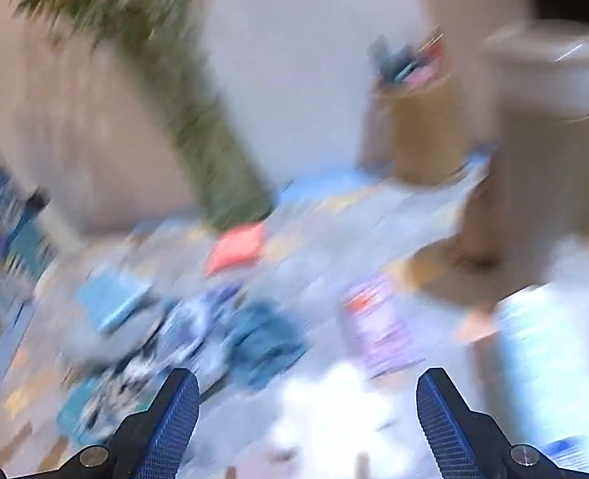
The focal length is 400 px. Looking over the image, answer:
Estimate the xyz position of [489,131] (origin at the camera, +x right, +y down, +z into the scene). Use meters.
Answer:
(0.248, -0.142, 0.456)

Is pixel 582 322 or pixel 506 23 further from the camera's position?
pixel 506 23

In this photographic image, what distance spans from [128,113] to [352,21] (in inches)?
12.54

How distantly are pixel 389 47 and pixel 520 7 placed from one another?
16.7 centimetres

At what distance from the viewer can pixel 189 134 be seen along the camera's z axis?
0.45 m

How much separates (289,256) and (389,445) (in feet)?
0.74

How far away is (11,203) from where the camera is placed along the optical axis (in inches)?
21.77

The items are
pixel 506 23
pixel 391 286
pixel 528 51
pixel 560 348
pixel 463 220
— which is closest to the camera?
pixel 528 51

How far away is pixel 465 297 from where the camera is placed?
0.951 feet

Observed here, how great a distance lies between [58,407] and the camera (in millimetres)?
346

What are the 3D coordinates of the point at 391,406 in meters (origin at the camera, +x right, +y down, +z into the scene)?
(0.065, 0.111, 0.245)

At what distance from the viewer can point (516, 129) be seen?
0.583ft

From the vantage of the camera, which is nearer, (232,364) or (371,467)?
(371,467)

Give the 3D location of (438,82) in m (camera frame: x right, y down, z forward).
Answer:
(0.140, -0.157, 0.358)

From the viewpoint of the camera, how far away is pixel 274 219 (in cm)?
47.7

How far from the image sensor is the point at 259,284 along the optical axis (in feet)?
1.27

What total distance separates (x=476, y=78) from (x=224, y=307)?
1.260 feet

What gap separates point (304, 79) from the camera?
0.45m

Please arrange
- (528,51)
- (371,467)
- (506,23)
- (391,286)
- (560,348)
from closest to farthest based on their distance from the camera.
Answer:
1. (528,51)
2. (560,348)
3. (371,467)
4. (391,286)
5. (506,23)

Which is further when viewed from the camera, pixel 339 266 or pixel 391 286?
pixel 339 266

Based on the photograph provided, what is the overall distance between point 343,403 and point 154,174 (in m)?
0.44

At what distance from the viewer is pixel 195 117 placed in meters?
0.43

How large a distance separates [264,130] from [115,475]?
0.47 meters
